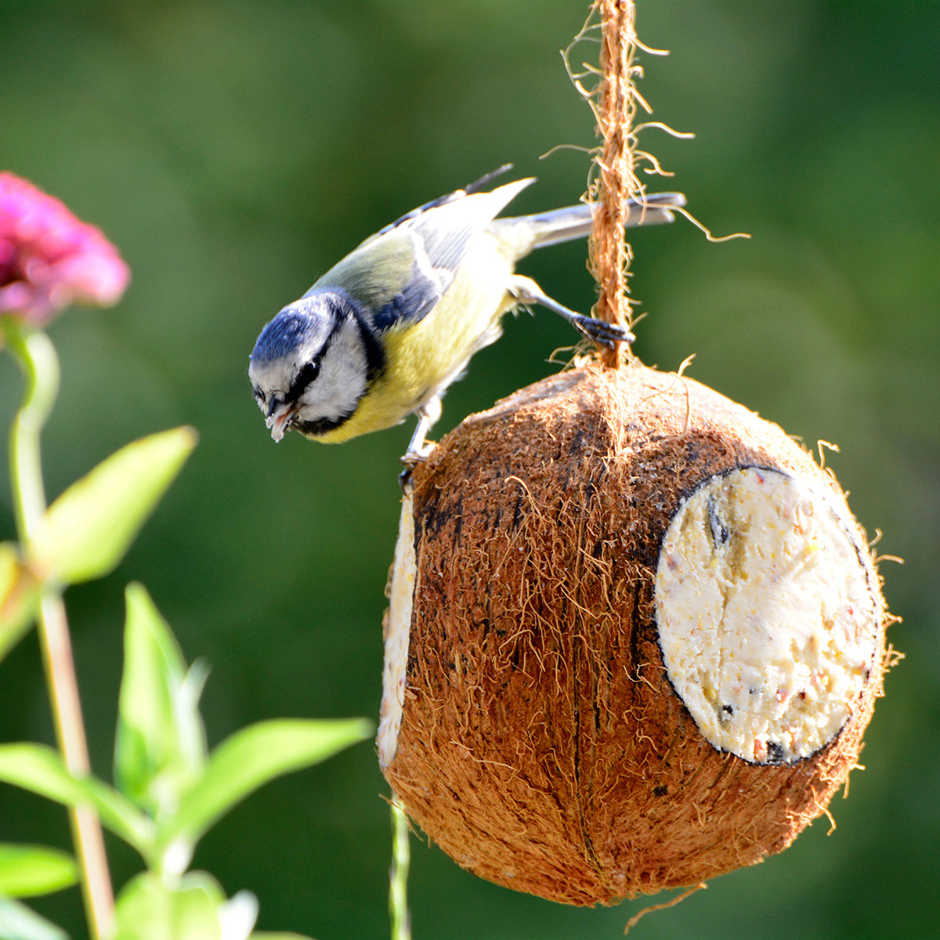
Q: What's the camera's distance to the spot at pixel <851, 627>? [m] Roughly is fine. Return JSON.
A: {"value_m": 0.34}
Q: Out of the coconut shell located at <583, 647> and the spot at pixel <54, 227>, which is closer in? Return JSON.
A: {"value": "spot at pixel <54, 227>"}
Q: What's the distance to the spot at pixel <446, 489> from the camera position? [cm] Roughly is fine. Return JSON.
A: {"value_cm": 36}
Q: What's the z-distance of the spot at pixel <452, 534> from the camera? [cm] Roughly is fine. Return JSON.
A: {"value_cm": 35}
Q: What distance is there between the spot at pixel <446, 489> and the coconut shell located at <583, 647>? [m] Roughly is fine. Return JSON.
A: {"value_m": 0.05}
